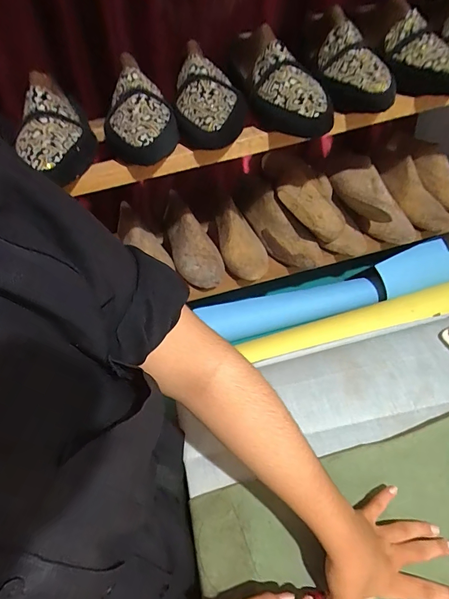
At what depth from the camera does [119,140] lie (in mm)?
398

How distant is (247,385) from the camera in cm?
31.9

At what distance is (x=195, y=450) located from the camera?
0.487 metres

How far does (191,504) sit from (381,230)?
51.5 centimetres

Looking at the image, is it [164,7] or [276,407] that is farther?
[164,7]

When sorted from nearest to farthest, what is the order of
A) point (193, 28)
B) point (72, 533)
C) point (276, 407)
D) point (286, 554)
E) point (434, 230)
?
point (72, 533), point (276, 407), point (286, 554), point (193, 28), point (434, 230)

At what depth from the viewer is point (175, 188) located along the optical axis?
698 mm

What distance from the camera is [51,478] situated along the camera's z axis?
18.6cm

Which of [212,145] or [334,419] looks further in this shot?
[334,419]

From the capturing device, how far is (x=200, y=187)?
670mm

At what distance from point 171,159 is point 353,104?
219 mm

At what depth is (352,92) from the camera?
1.359ft

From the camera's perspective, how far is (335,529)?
338mm

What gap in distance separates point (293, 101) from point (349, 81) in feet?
0.302

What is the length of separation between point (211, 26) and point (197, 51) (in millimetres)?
180

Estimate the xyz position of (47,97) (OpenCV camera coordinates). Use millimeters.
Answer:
(-194, -221, 408)

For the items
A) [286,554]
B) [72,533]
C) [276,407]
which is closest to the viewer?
[72,533]

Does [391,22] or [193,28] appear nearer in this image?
[391,22]

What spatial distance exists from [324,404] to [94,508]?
1.228ft

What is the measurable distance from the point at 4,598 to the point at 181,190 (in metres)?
0.618

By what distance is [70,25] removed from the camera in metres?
0.605

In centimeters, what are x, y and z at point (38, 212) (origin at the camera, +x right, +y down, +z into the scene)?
(-9.7, -4.5, 19.5)

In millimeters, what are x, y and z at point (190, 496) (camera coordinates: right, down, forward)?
(-41, 236, 454)
